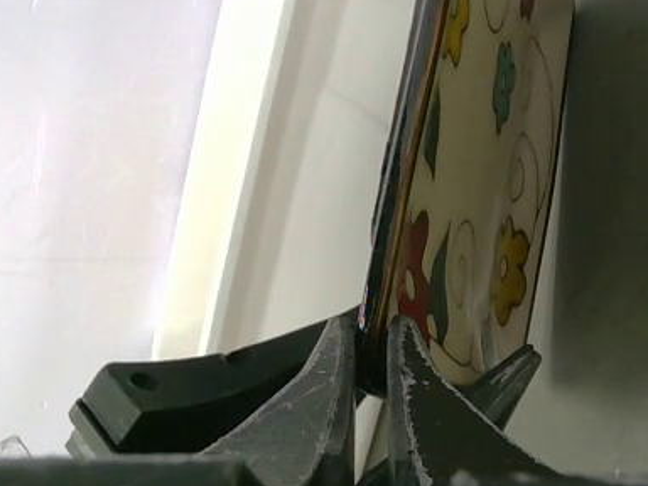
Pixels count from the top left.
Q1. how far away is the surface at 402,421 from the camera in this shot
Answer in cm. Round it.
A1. Roughly 9 cm.

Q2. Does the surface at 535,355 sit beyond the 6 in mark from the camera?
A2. Yes.

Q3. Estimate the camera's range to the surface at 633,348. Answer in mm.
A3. Roughly 268 mm.

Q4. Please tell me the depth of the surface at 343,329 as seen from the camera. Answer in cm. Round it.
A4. Roughly 13 cm.

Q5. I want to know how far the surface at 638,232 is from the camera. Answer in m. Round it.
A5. Roughly 0.28 m.

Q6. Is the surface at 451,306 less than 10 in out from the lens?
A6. Yes.

